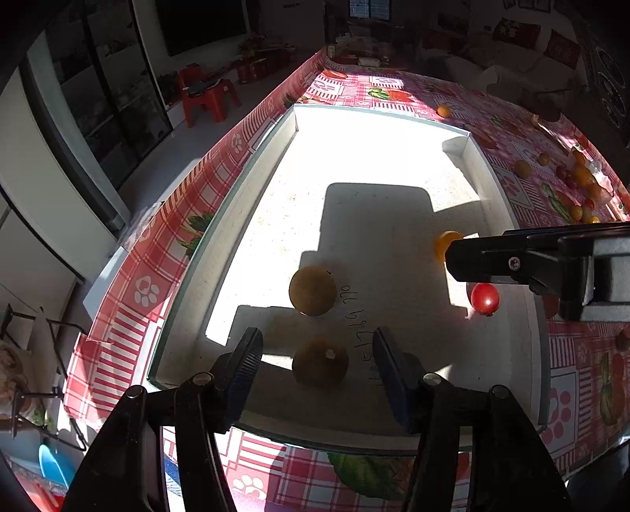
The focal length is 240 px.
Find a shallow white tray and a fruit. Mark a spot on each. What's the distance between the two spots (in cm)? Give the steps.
Shallow white tray: at (355, 192), depth ≈ 19.0 cm
Fruit: at (311, 286), depth ≈ 12.3 cm
Gap across the image ≈ 7.9 cm
Depth gap = 19.0 - 12.3 = 6.7 cm
Distance = sqrt(gap across the image^2 + depth gap^2) = sqrt(7.9^2 + 6.7^2) = 10.4 cm
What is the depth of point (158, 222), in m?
0.122
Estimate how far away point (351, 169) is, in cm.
20.7
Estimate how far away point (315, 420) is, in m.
0.107
